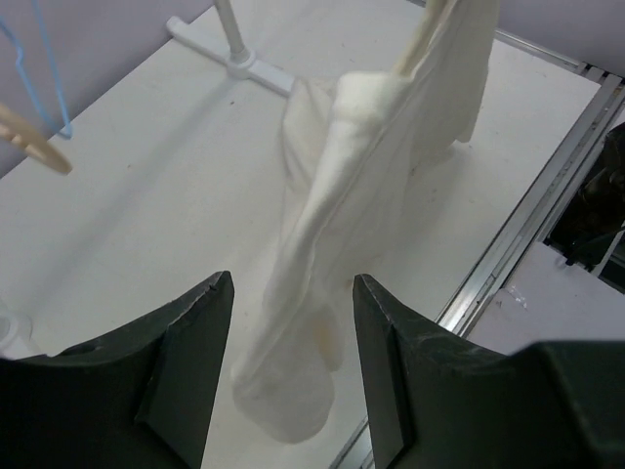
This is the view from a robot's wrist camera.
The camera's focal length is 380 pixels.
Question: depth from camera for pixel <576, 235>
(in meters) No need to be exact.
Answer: about 0.53 meters

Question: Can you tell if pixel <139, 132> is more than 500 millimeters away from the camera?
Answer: yes

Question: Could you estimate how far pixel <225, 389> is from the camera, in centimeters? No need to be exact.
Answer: about 49 centimeters

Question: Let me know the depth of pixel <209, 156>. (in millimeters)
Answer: about 637 millimeters

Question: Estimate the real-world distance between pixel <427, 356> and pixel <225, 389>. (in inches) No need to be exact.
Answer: about 19 inches

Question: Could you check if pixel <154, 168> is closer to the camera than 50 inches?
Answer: yes

